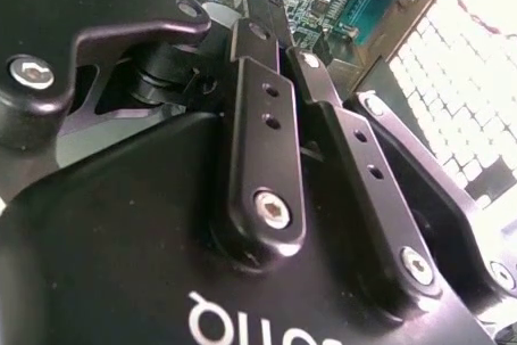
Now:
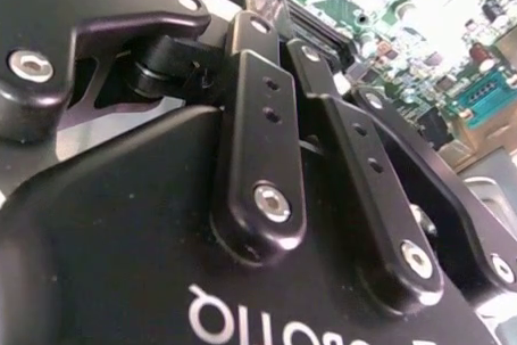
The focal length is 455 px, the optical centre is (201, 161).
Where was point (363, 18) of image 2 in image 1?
out of view
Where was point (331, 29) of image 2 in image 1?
out of view
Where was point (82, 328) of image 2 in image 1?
on the gripper
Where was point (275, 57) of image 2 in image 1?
on the gripper
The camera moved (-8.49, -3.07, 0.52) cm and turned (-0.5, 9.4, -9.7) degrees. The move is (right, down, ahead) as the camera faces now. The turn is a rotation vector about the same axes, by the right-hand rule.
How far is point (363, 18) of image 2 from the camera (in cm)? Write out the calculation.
Same point in image 1: out of view, so can't triangulate
Depth by eye ≈ 19.4 cm
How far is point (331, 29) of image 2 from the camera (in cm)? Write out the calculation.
Same point in image 1: out of view, so can't triangulate
Depth by eye ≈ 19.6 cm
